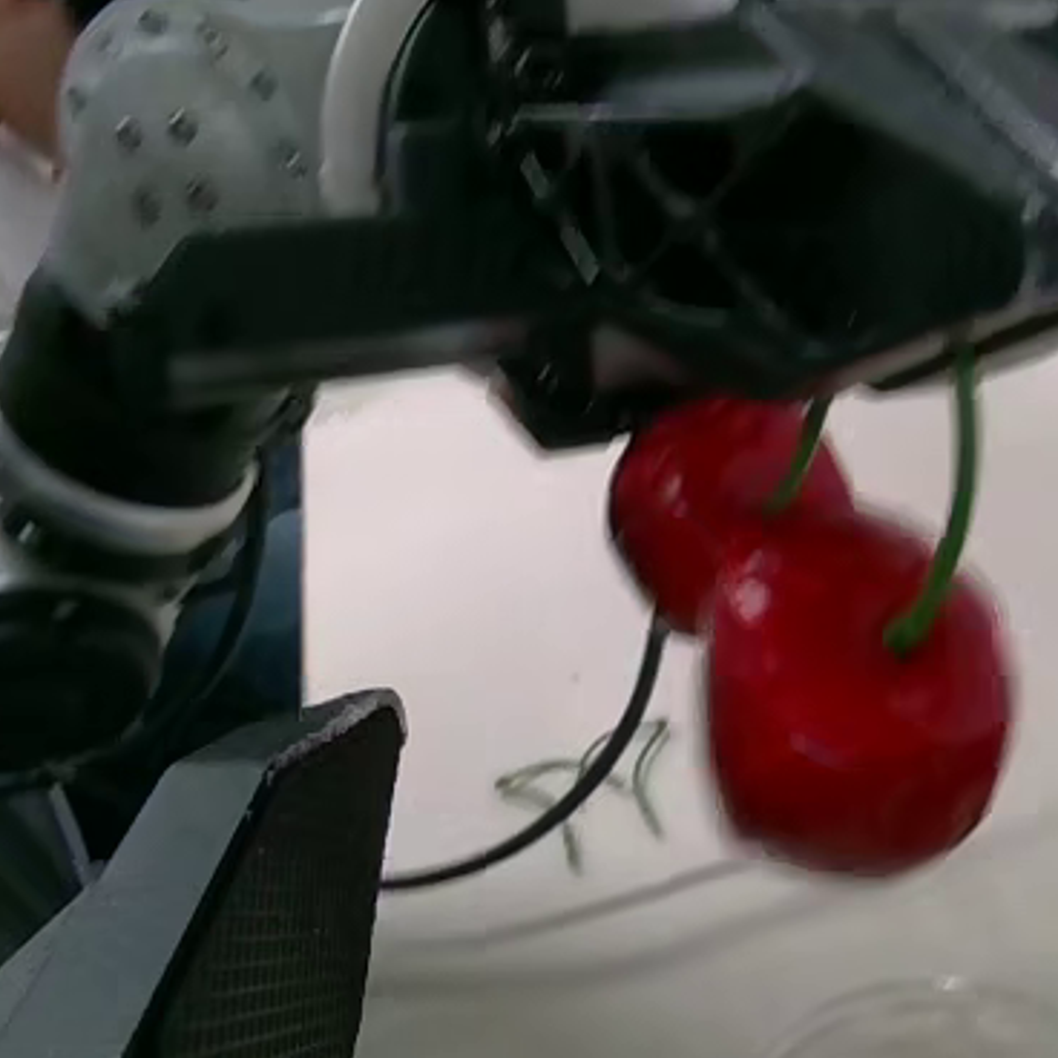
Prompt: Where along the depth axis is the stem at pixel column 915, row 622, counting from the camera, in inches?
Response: ~3.4 in

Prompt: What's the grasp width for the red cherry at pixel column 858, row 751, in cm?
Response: ~2.3 cm

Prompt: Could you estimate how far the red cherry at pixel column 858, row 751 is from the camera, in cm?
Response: ~8.2 cm

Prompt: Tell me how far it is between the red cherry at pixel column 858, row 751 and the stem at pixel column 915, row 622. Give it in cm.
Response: ~1.1 cm

